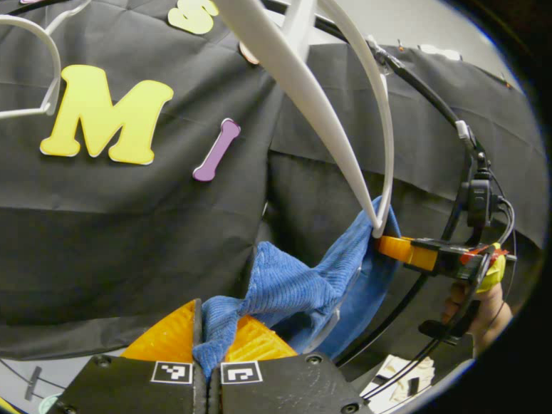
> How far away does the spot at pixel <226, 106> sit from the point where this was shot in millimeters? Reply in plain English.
The spot at pixel <226, 106> is at a depth of 695 mm.
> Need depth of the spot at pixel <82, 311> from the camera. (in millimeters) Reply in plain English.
The depth at the spot at pixel <82, 311> is 501 mm.
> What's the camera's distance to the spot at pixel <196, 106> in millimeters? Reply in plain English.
The spot at pixel <196, 106> appears at a camera distance of 606 mm.
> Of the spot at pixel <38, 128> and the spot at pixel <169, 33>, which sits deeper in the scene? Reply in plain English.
Between the spot at pixel <38, 128> and the spot at pixel <169, 33>, the more distant from the lens is the spot at pixel <169, 33>.
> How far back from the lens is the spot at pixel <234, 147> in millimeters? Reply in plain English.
The photo places the spot at pixel <234, 147> at a depth of 807 mm.
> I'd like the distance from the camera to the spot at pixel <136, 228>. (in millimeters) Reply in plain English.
Relative to the camera, the spot at pixel <136, 228> sits at a depth of 583 mm.
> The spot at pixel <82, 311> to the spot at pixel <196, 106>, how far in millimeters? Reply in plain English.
The straight-line distance between the spot at pixel <82, 311> and the spot at pixel <196, 106> is 915 mm.
